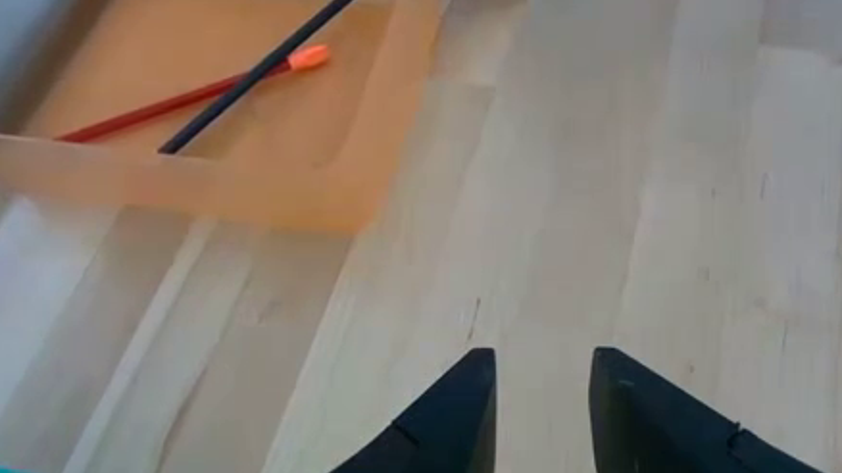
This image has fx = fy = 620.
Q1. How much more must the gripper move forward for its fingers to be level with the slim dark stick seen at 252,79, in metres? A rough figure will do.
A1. Around 0.29m forward.

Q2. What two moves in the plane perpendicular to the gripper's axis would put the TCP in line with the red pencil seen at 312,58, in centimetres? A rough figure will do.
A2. Aligning the claw with the red pencil seen at 312,58 in the gripper frame takes 12cm to the left and 5cm up.

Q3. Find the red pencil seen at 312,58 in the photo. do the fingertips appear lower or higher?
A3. The fingertips are lower in the photo.

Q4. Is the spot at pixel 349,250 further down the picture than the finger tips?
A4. No.

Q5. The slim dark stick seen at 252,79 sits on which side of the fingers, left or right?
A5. Left, that's it.

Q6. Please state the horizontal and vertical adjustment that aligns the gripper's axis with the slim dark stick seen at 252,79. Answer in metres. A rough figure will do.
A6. The in-plane displacement from the gripper axis to the slim dark stick seen at 252,79 amounts to 0.15m to the left and 0.04m up.

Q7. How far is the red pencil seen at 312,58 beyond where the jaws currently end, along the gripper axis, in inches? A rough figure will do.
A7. The red pencil seen at 312,58 is 12in ahead.

